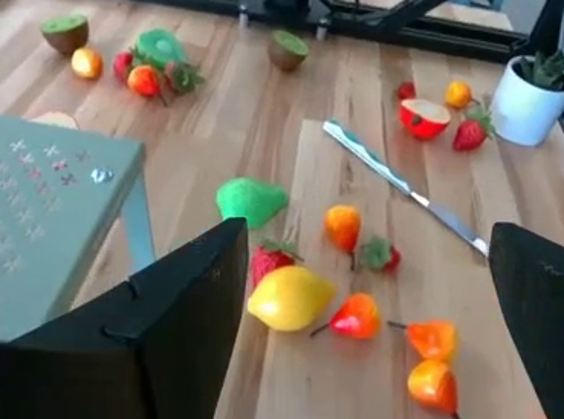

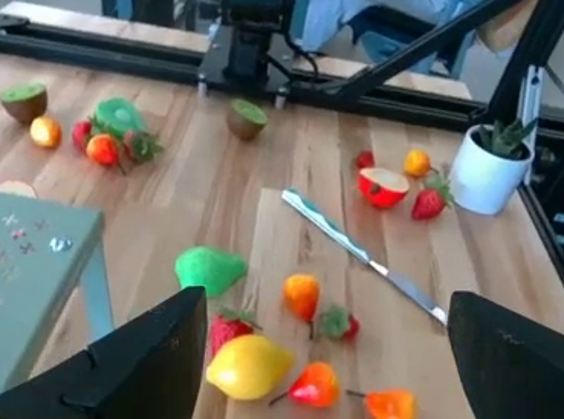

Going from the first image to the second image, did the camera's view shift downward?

no

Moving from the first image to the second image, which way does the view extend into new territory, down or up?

up

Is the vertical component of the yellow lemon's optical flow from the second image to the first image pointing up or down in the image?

up

